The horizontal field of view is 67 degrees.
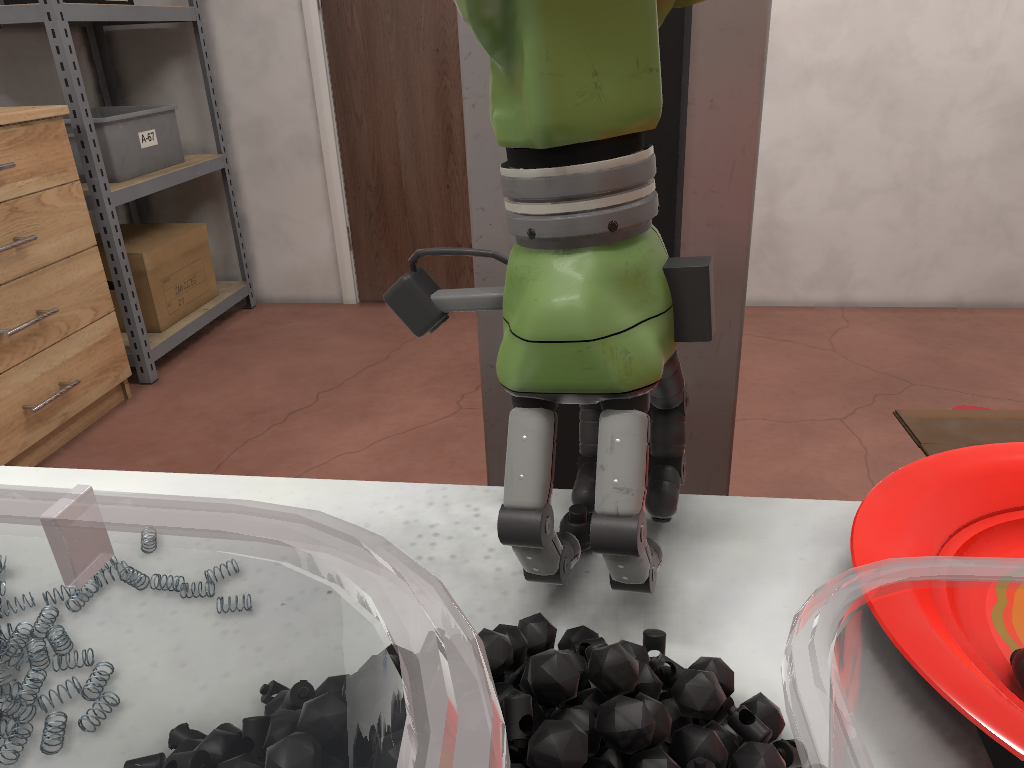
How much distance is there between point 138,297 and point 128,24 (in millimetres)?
961

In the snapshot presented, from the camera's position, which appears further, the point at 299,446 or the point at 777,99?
the point at 777,99

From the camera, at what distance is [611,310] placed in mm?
281

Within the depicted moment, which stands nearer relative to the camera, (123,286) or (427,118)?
(123,286)

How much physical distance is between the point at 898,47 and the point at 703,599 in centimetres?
254.0

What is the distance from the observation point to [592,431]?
0.39 meters

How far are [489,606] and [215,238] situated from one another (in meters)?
2.89

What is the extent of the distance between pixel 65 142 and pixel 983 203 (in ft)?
8.81

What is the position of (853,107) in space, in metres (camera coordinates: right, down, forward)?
(1.068, -0.864, 2.436)

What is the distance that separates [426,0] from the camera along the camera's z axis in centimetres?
248.6

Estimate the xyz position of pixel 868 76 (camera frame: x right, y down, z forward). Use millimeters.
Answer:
(1095, -945, 2394)

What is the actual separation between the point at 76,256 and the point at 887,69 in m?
2.38

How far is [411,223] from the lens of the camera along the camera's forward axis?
2.80 m

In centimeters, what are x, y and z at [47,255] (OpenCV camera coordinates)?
(-112.8, -31.2, 189.2)

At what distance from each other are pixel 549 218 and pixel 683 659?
0.585 ft

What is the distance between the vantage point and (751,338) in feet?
8.11

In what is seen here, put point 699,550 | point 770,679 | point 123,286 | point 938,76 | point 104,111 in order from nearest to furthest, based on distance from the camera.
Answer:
point 770,679 < point 699,550 < point 123,286 < point 938,76 < point 104,111

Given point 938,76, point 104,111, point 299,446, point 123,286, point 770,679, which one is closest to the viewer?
point 770,679

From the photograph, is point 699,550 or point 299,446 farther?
point 299,446

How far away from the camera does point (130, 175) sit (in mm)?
2309

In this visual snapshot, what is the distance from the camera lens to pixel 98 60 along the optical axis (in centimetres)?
265.4

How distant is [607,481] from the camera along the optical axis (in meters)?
0.29

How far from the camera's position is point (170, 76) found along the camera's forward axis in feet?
8.85
